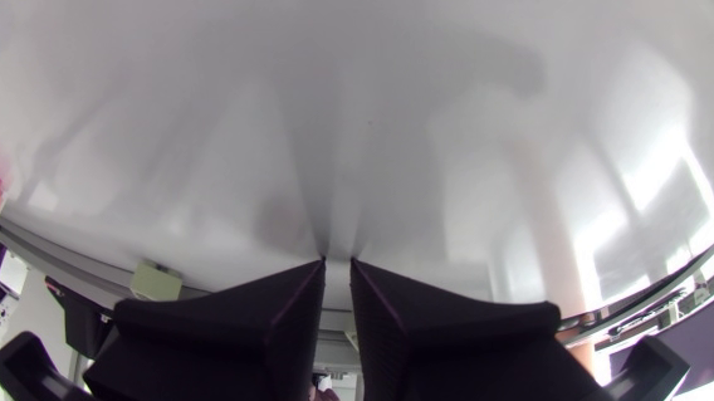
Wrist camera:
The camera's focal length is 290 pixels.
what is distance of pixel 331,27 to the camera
Somewhere near 42mm.

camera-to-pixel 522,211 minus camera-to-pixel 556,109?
Depth difference is 33mm.

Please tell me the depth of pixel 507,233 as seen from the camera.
It's 96mm away.

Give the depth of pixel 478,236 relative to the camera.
About 98mm.

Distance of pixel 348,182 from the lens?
About 76mm from the camera.

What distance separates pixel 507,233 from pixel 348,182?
approx 64mm

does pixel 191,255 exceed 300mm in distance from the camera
no

